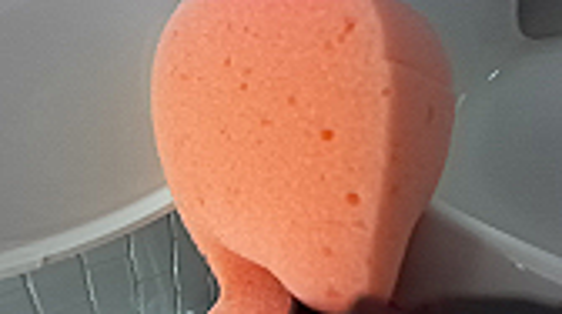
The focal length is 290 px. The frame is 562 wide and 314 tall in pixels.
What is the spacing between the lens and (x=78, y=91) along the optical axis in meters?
0.19

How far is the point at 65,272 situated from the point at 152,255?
141 mm

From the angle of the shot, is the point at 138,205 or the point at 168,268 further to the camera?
the point at 168,268

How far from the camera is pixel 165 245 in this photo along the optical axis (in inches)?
22.96

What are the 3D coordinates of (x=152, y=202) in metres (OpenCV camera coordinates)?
(-0.086, 0.030, 0.209)

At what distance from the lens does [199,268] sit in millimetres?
656

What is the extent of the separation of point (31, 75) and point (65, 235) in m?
0.10

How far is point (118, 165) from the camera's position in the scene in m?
0.20

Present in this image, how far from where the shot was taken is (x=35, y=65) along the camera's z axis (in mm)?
177

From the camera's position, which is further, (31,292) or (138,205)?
(31,292)

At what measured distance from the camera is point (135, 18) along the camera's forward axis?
0.18 meters

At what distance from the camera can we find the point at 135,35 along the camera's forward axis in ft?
0.61

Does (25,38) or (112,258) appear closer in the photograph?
(25,38)

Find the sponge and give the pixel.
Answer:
(309, 158)

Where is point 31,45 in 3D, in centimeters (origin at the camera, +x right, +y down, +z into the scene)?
(-14.5, -6.9, 17.3)

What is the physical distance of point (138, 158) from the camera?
205 millimetres

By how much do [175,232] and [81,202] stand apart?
0.41m

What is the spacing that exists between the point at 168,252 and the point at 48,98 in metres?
0.47
